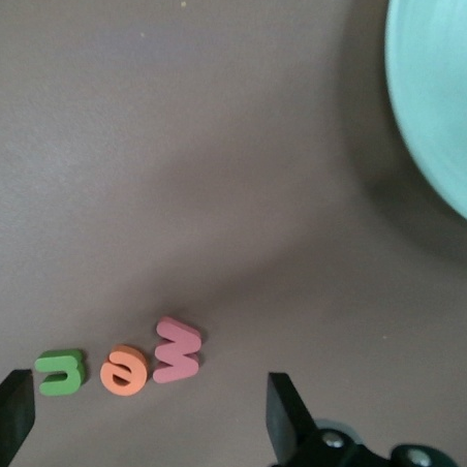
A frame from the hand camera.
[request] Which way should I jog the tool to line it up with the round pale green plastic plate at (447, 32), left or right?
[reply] Right.
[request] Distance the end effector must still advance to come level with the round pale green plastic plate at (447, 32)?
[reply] 0.034 metres.
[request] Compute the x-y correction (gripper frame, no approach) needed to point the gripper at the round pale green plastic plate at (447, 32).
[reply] Right 0.134 metres, then up 0.150 metres.
